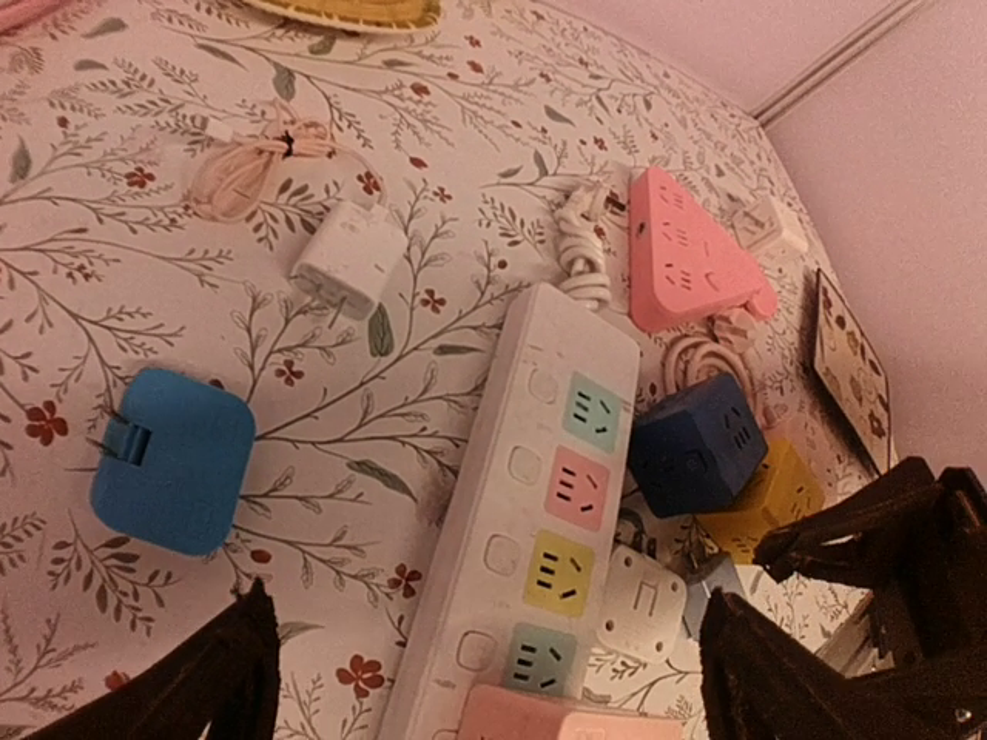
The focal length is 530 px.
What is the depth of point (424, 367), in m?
0.255
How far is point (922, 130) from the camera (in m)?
0.558
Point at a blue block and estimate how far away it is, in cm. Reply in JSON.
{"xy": [697, 446], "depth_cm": 25.8}
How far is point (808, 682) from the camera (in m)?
0.057
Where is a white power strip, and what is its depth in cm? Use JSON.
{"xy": [512, 597], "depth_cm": 20.0}
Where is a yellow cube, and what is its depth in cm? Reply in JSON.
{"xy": [782, 492], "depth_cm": 27.4}
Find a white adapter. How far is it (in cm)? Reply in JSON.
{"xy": [344, 269], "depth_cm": 22.1}
